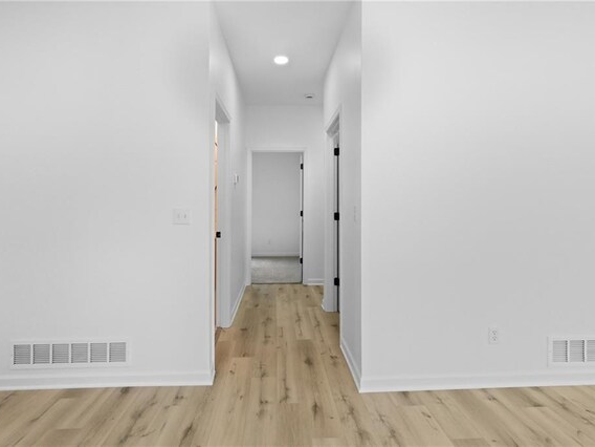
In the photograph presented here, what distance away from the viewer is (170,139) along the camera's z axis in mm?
2484

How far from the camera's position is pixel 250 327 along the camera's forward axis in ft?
12.2

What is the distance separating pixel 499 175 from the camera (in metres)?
2.54

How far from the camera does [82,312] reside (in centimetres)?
246

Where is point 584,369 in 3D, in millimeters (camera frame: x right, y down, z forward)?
(1878, 959, 2611)

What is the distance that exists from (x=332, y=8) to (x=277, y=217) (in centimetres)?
660

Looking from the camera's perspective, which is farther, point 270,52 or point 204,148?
point 270,52

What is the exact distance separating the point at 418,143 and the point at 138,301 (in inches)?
80.9

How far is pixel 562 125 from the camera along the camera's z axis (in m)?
2.58

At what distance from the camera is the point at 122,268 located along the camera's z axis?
248 centimetres

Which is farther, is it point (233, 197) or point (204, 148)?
point (233, 197)

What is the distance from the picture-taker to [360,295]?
8.16ft

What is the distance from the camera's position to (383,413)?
86.1 inches

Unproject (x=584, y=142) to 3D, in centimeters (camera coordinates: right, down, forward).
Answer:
(187, -53, 260)

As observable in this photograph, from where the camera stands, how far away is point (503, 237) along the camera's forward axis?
2559mm

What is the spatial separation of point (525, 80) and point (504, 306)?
1.47 m

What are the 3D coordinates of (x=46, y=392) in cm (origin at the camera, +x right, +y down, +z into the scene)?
(-156, 105, 237)

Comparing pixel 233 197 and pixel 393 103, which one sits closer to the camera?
pixel 393 103

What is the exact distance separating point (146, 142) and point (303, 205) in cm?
341

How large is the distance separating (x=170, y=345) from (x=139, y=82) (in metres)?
1.71

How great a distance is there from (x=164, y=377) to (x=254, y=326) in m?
1.34
